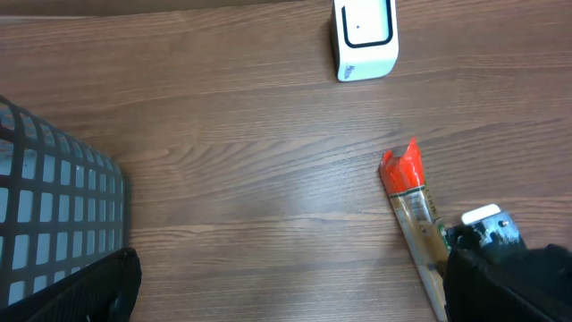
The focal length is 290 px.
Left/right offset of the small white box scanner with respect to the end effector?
Right: 0.111 m
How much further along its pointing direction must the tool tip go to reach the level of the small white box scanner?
0.405 m
